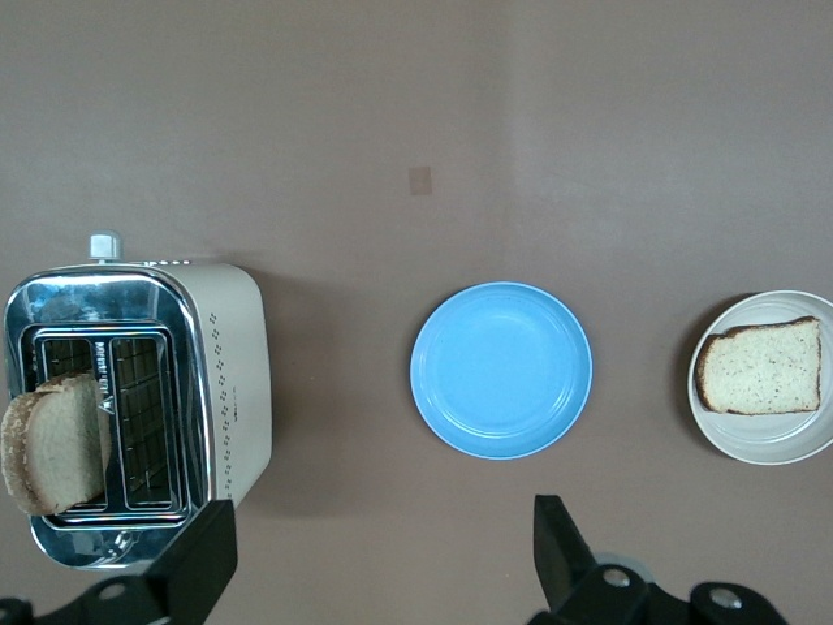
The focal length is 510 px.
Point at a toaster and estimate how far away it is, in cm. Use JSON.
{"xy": [169, 332], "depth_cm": 38.3}
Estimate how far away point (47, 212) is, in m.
0.548
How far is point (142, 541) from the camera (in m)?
0.405
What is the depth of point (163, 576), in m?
0.113
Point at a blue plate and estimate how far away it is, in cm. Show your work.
Position in the image: (501, 361)
Opposite edges: (410, 371), (591, 371)
Size in pixels = 591 - 410 = 181 px
Real size ~ 19.9 cm
Depth = focal length * real size / size in pixels = 510 * 19.9 / 181 = 56.1 cm
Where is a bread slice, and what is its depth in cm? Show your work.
Position in the image: (756, 370)
Opposite edges: (756, 326), (761, 413)
Size in pixels = sqrt((761 - 756)**2 + (413 - 326)**2) = 87 px
Real size ~ 9.9 cm
Depth = focal length * real size / size in pixels = 510 * 9.9 / 87 = 58.0 cm
